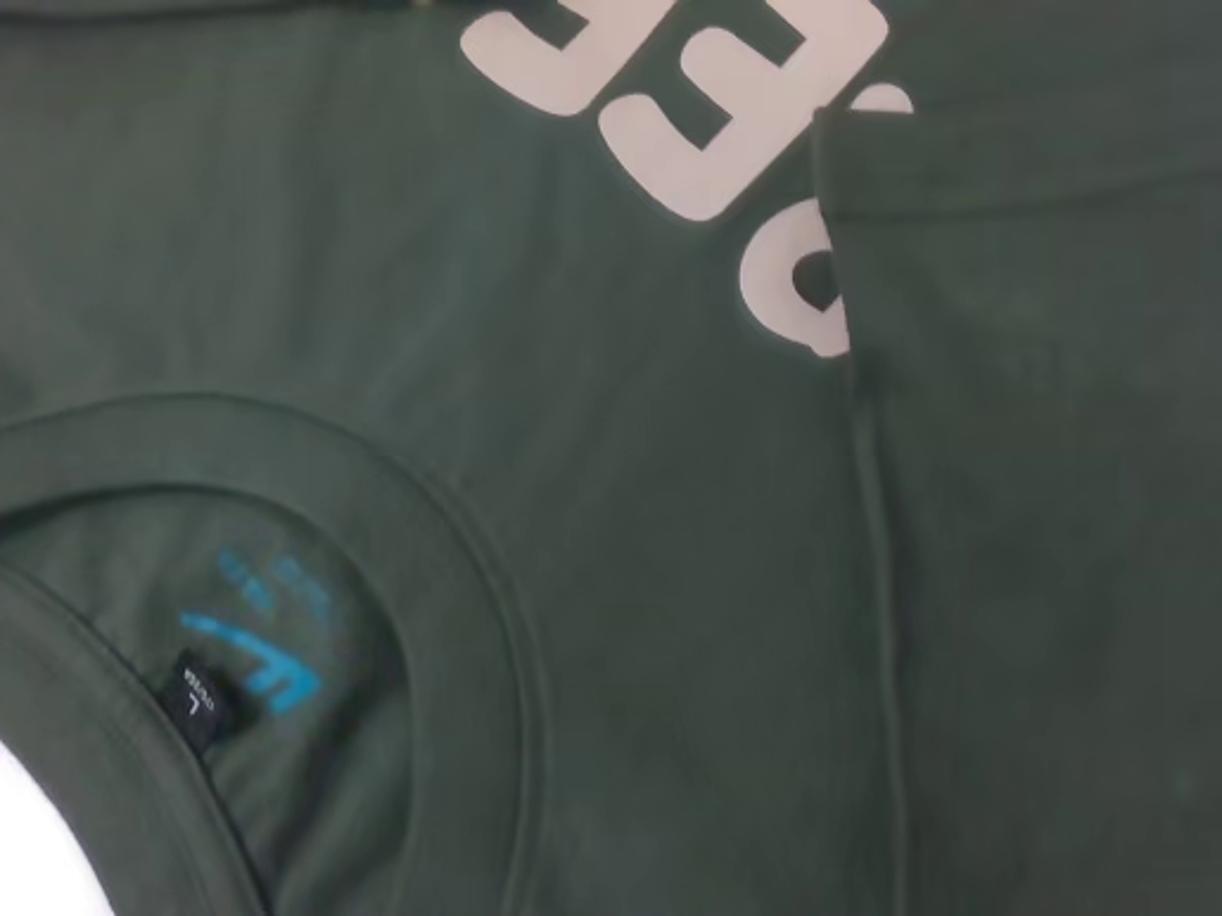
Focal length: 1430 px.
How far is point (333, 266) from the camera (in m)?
0.311
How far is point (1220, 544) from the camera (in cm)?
23.9
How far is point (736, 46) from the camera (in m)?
0.297
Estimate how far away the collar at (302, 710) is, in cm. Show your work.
Actual size ≈ 9.5 cm
Edges: (88, 851), (489, 588)
Size in the image = √((489 − 88)² + (851 − 588)²) = 480 px
Distance from the camera = focal length × actual size / size in the image = 1430 × 9.5 / 480 = 28.3 cm
